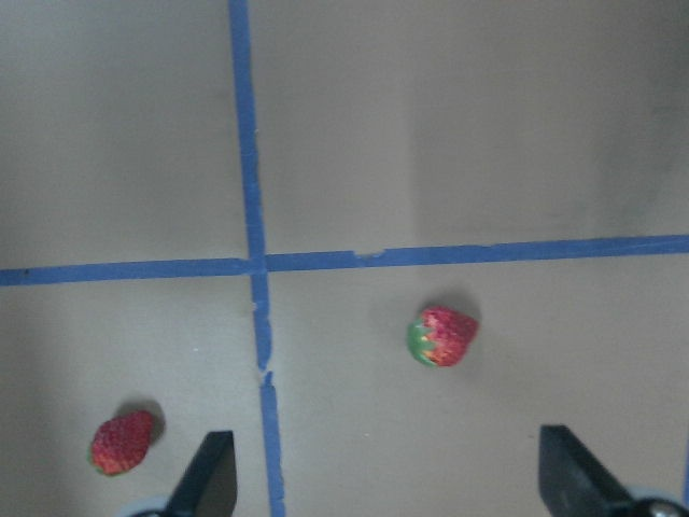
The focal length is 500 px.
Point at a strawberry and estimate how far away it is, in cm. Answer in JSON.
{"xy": [438, 338], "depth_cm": 25.0}
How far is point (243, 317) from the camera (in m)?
0.28
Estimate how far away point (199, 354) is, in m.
0.29
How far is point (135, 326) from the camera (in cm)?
29.1
